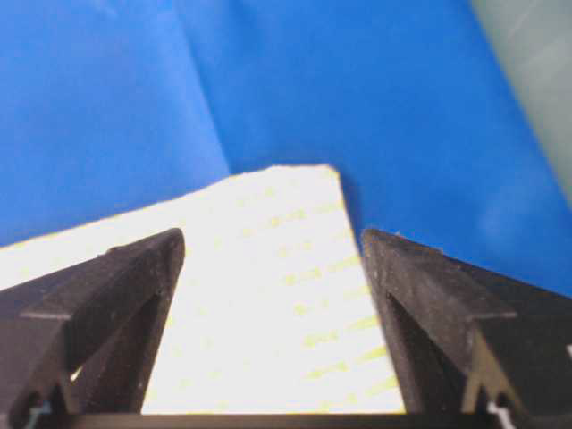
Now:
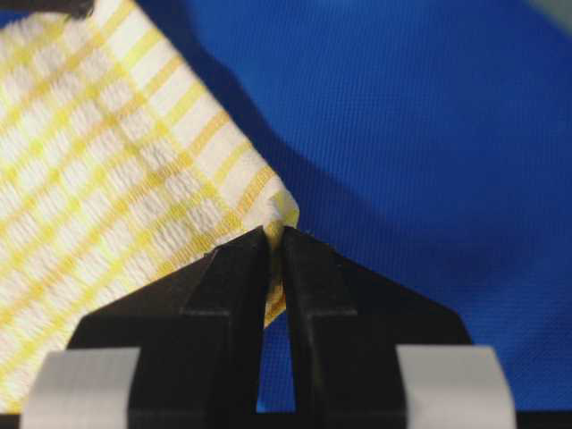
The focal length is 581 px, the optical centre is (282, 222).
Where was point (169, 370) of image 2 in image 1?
on the gripper
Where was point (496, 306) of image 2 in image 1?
out of view
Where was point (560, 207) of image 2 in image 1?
out of view
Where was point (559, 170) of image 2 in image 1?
out of view
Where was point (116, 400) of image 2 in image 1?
out of view
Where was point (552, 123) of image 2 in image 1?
out of view
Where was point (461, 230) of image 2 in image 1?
out of view
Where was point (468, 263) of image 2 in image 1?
out of view
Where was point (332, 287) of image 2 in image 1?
on the gripper
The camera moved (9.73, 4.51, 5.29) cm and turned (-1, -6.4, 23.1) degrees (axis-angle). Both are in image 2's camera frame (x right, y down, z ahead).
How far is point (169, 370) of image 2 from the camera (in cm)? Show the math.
Match in image 1: it moves with the camera, so can't triangulate
Depth ≈ 7.2 cm
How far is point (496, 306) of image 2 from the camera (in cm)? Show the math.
Match in image 1: out of view, so can't triangulate
Depth ≈ 17.2 cm
